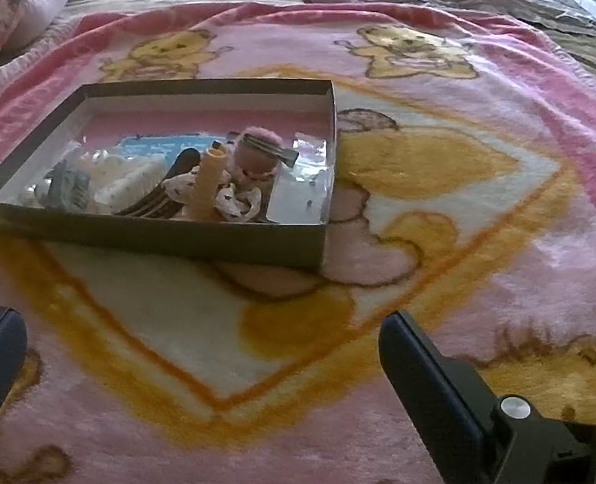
(1) Depth to point x=239, y=461, please. Tell me briefly.
Solution: Its depth is about 204 mm.
(2) between point x=340, y=401 and point x=353, y=99 which is further from camera
Tell me briefly.
Solution: The more distant is point x=353, y=99.
(3) Who's closer to the camera, point x=286, y=473 or point x=120, y=211? Tell me briefly.
Solution: That would be point x=286, y=473.
(4) How far into the scene is point x=570, y=289, counting from the camera? Tell me briefly.
Solution: It's 285 mm away.
(5) Could you estimate how far point x=146, y=18 is from the camera? Tell me briefly.
Solution: Close to 672 mm.
